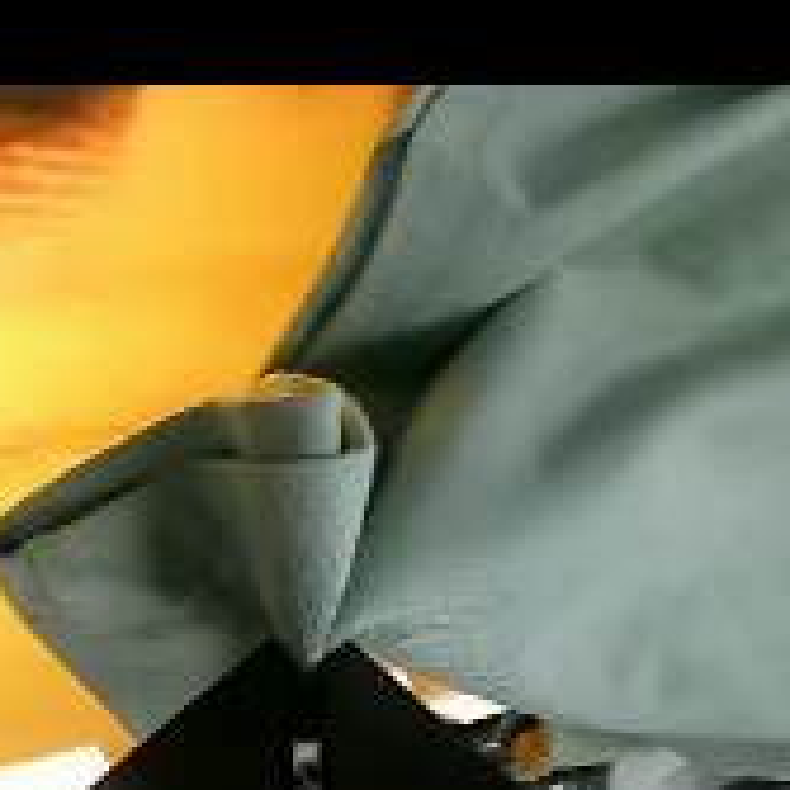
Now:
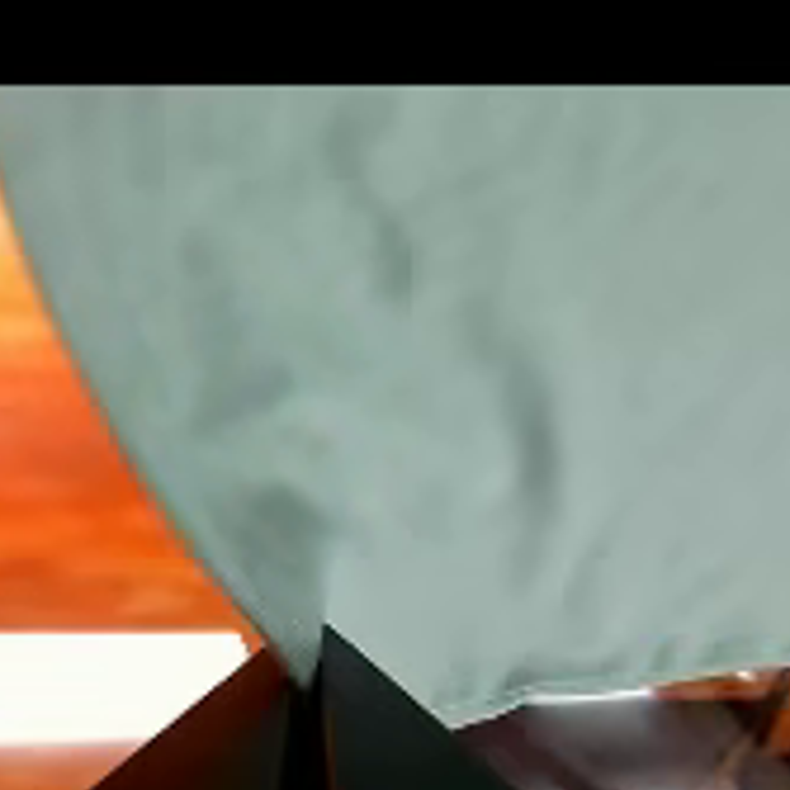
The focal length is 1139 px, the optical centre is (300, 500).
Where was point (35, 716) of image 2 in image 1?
out of view
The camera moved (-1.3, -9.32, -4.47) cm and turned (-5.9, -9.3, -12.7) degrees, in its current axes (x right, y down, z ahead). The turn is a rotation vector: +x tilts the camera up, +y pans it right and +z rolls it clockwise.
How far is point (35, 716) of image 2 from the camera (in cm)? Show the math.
Same point in image 1: out of view, so can't triangulate
Estimated depth ≈ 21.8 cm
